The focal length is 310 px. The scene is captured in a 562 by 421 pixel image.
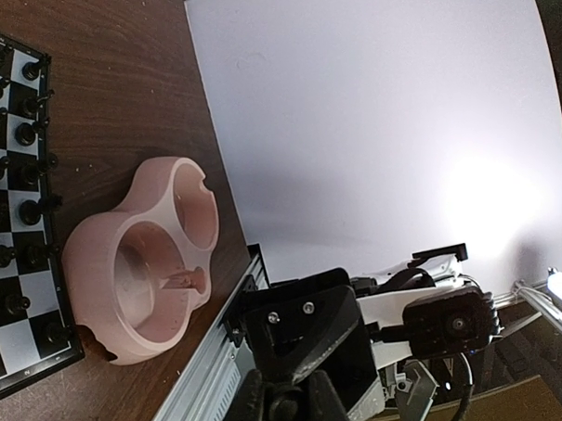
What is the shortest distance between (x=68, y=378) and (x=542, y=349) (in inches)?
164.87

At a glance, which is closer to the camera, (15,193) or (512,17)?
(15,193)

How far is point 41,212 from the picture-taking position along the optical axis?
184 millimetres

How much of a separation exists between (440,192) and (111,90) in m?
0.713

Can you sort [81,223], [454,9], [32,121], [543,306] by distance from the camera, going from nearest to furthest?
[32,121] < [81,223] < [543,306] < [454,9]

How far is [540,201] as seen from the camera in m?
0.652

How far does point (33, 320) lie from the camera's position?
16.8cm

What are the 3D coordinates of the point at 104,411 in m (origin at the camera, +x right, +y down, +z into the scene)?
(-0.164, 0.183, 0.215)

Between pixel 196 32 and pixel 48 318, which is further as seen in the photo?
pixel 196 32

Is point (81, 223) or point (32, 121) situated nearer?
point (32, 121)

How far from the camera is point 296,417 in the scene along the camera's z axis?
0.082 meters

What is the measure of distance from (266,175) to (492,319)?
65.5 centimetres

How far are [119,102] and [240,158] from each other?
41.8cm

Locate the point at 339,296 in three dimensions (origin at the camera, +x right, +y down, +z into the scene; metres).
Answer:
(0.031, 0.046, 0.161)

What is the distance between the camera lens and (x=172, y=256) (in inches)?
13.43

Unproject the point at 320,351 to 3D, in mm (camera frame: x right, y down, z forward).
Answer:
(17, 60, 122)

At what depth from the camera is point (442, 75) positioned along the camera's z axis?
0.644 m

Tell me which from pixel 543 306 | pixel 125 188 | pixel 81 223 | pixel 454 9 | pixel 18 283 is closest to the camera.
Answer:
pixel 18 283

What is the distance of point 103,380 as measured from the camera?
22.9cm

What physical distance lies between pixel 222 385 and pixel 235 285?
8.46 inches

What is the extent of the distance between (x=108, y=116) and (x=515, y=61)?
2.970 ft

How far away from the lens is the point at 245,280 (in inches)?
26.10

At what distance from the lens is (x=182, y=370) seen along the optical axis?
35.9 centimetres
